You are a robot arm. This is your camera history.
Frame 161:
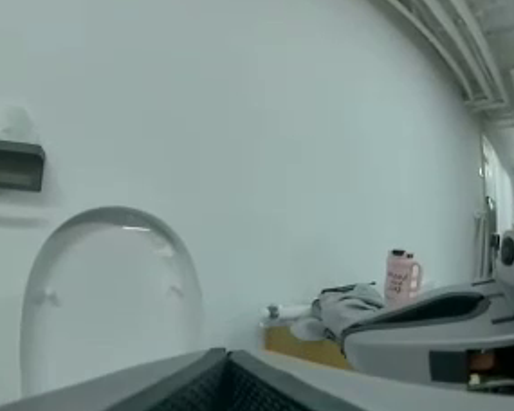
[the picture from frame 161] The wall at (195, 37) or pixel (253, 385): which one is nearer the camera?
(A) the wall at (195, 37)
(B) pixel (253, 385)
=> (B) pixel (253, 385)
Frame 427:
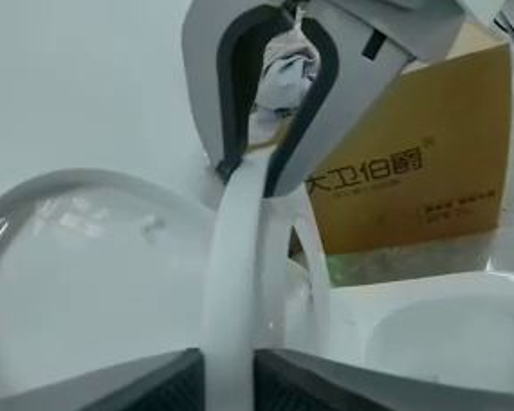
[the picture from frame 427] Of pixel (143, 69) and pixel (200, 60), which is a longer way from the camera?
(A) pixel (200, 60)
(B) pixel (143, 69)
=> (B) pixel (143, 69)
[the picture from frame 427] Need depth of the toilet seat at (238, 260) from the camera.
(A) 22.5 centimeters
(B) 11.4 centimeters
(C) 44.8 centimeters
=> (B) 11.4 centimeters
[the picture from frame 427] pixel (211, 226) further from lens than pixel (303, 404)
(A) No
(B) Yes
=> (B) Yes
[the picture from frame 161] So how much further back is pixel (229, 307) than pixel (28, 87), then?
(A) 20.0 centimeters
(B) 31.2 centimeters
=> (B) 31.2 centimeters
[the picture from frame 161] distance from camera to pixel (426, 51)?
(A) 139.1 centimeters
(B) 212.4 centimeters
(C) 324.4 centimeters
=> (B) 212.4 centimeters
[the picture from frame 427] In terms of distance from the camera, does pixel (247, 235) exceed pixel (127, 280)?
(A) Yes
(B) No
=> (B) No
